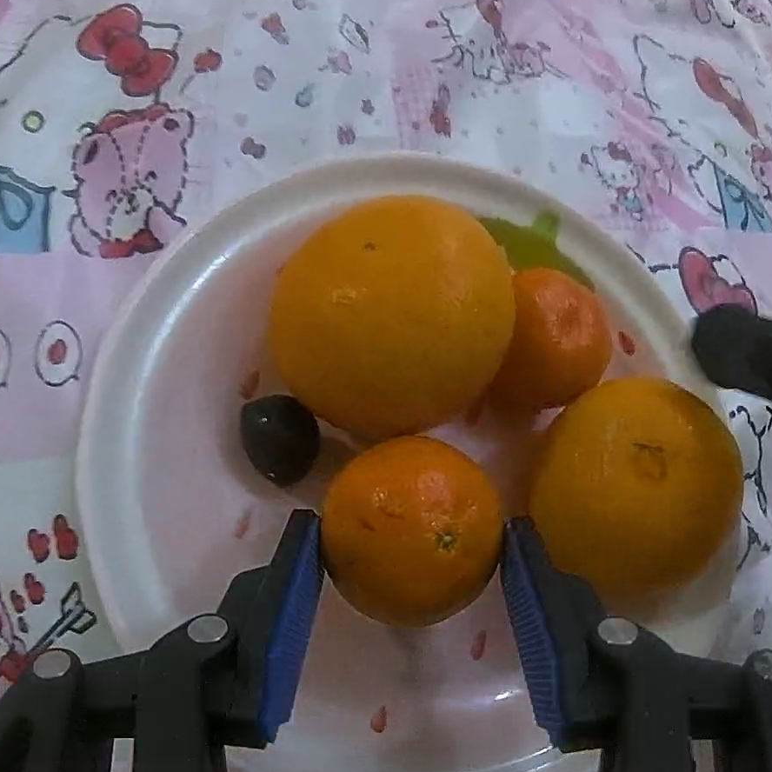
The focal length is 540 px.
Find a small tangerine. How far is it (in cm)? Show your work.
Location: (560, 341)
Edges: (539, 414), (572, 278)
Span in the image = √((572 − 539)² + (414 − 278)²) = 140 px
Actual span ≈ 4.1 cm
Depth = focal length × actual span / span in the image = 540 × 4.1 / 140 = 15.8 cm
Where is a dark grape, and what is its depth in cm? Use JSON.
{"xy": [277, 438], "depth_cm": 13.3}
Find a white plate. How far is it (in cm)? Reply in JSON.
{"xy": [146, 393], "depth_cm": 12.4}
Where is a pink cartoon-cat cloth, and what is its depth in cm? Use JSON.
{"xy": [59, 97], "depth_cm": 14.0}
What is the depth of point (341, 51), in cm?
17.6
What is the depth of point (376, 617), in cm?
11.4
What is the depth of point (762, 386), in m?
0.11
